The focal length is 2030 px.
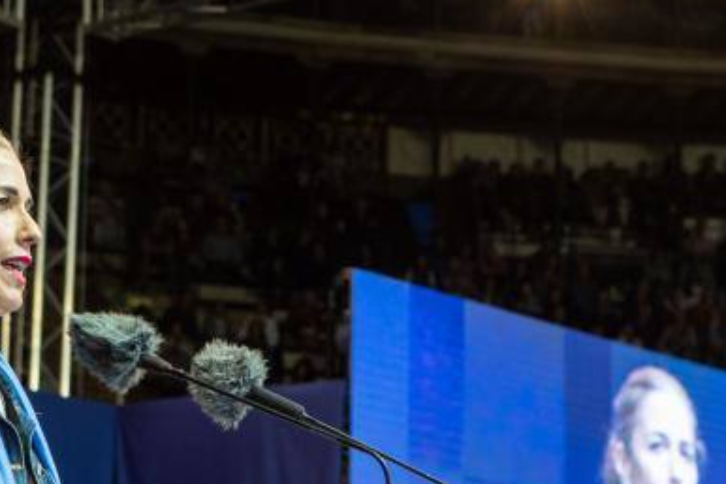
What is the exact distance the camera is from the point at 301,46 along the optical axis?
1745cm

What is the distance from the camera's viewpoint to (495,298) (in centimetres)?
1645

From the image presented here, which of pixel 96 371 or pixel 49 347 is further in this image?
pixel 49 347

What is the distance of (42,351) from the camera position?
37.5 ft

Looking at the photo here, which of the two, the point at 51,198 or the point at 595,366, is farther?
the point at 51,198

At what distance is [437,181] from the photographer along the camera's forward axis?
723 inches

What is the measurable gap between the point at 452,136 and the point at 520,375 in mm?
11179

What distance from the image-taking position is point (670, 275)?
57.4 ft

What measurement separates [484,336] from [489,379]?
181 mm

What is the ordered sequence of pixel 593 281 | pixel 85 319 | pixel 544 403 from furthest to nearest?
pixel 593 281, pixel 544 403, pixel 85 319

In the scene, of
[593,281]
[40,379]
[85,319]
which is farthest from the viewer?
[593,281]

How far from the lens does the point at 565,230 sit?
1794cm

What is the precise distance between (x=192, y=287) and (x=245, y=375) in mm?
13306

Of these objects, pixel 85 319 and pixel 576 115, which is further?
pixel 576 115

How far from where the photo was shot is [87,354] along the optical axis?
9.47ft

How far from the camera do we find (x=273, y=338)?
15.5 meters

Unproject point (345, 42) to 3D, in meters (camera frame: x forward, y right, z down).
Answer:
(17.50, -0.15, -1.72)

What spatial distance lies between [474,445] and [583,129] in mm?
11787

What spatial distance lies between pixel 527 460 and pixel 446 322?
0.71 m

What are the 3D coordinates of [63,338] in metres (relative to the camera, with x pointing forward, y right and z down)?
(11.43, -1.69, 0.54)

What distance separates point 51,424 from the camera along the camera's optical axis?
9.77m

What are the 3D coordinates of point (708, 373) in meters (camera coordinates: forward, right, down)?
(9.42, 1.61, 0.61)

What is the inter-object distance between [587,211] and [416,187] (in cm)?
175
